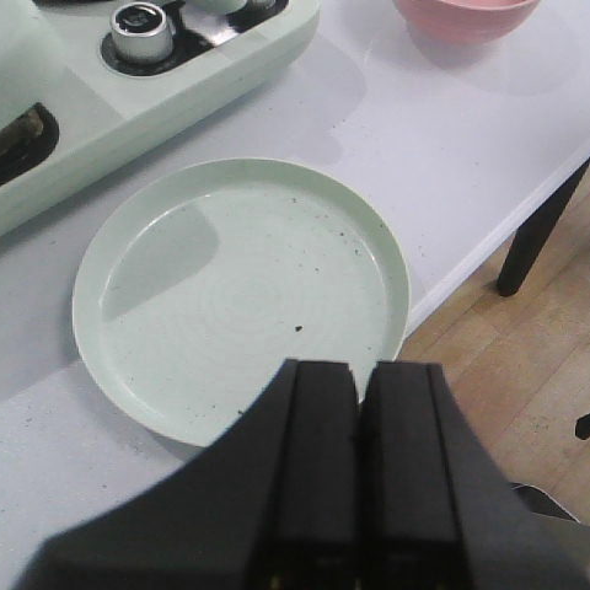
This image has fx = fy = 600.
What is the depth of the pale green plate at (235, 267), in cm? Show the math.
True span ≈ 18.2 cm
Edge pixels: (79, 346), (393, 239)
Apparent span = √((393 - 79)² + (346 - 239)²) = 332 px
Distance = focal length × true span / apparent span = 600 × 18.2 / 332 = 32.9 cm
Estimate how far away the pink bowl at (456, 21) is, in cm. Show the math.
True span ≈ 8.6 cm
Edge pixels: (408, 21), (523, 21)
Apparent span = 523 - 408 = 115 px
Distance = focal length × true span / apparent span = 600 × 8.6 / 115 = 44.9 cm
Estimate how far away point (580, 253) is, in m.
1.359
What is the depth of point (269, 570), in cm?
7.2
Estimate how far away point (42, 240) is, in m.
0.360
